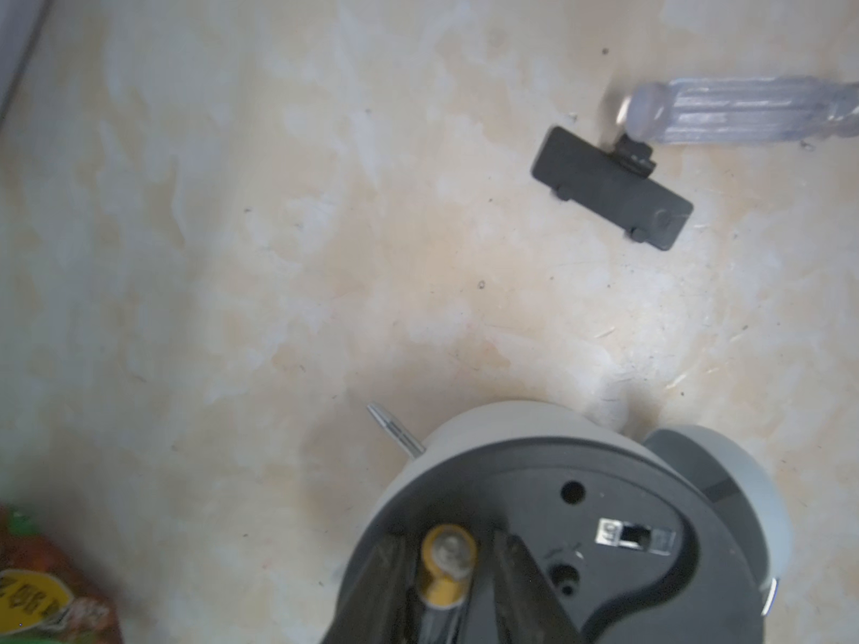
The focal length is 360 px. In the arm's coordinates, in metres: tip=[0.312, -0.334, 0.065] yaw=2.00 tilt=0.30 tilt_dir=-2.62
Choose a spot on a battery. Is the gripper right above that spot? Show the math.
Battery: pixel (449, 555)
Spot straight below the gripper: (438, 544)
Offset right in the image ≈ 0.002 m
Offset up in the image ≈ 0.010 m (measured parallel to the ground, though from here the point appears below the landing spot)
Image right, in the arm's axes = (cos(yaw), sin(yaw)) = (cos(2.00), sin(2.00)) = (-0.416, 0.909)
Image up, in the arm's axes = (-sin(yaw), cos(yaw)) = (-0.909, -0.416)
Move = offset right × image right + offset up × image up = 0.002 × (-0.416, 0.909) + 0.010 × (-0.909, -0.416) = (-0.010, -0.002) m
New position = tip + move = (0.312, -0.334) + (-0.010, -0.002) = (0.302, -0.336) m
Distance to move = √((-0.010)² + (-0.002)²) = 0.010 m
Lined up (within 0.02 m)? 0.010 < 0.02, so yes
